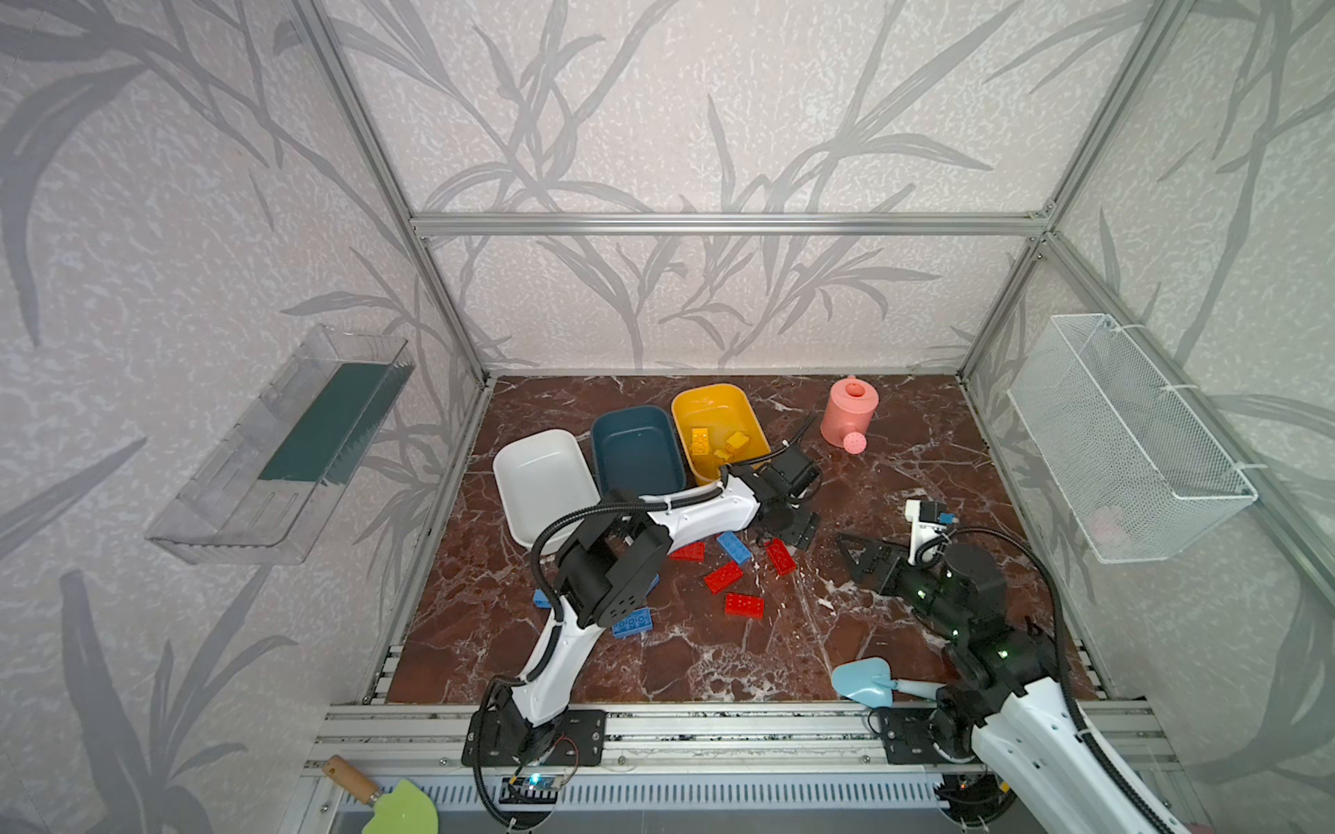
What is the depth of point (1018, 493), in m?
1.074
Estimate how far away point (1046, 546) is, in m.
0.998
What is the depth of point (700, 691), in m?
0.793
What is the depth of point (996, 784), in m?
0.717
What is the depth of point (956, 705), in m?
0.654
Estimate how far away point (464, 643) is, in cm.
84.1
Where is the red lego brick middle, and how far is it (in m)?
(731, 573), 0.896 m
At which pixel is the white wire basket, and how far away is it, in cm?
(1134, 486), 77.8 cm
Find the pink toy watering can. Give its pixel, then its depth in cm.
(852, 399), 102.2 cm
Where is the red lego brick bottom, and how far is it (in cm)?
(747, 606), 85.9 cm
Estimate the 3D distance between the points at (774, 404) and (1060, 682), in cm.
73.4
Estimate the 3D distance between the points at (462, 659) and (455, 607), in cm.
9.4
